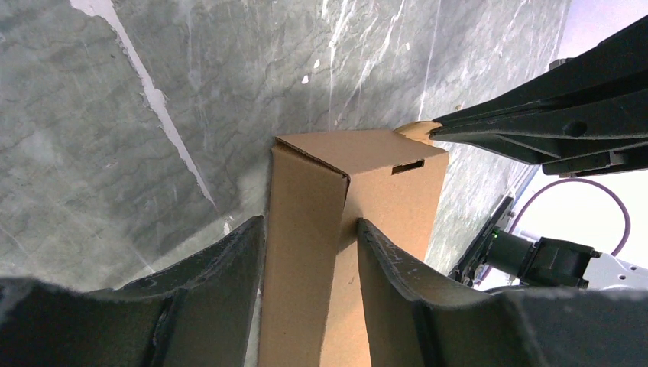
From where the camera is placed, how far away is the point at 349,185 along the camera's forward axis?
13.3 cm

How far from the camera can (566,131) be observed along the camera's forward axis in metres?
0.170

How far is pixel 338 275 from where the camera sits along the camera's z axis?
0.150 m

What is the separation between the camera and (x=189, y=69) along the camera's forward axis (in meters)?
0.122

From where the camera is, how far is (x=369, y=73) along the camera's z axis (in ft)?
0.651

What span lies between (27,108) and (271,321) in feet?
0.483

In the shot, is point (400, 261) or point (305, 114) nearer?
point (400, 261)

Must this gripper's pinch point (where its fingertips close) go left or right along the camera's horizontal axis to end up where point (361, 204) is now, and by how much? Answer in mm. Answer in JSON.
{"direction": "right", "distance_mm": 23}

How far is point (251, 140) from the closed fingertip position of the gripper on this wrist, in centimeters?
4.7

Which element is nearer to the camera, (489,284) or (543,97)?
(543,97)

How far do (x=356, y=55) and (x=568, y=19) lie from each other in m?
0.535

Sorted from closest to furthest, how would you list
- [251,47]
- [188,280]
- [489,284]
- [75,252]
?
1. [188,280]
2. [75,252]
3. [251,47]
4. [489,284]

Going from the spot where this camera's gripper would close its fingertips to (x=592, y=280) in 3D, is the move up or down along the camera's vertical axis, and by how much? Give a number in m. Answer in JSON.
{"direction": "down", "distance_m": 0.107}

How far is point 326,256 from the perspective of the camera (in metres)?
0.147

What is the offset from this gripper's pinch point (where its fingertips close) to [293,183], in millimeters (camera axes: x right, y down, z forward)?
(-8, -19, 5)

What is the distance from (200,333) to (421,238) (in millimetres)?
156

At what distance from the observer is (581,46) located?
1.782ft

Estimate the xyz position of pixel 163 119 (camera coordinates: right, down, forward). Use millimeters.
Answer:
(-59, -24, 122)

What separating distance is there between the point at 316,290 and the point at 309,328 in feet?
0.081

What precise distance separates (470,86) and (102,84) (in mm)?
304

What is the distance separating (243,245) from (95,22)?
8.2 centimetres

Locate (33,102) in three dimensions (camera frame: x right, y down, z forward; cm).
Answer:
(-8.4, -2.4, 9.4)

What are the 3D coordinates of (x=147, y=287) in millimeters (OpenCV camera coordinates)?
(-39, 22, 72)

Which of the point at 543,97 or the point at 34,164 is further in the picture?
the point at 543,97

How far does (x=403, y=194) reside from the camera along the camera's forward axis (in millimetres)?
168

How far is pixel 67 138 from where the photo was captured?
103 mm

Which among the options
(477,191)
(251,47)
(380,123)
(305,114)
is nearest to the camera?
(251,47)
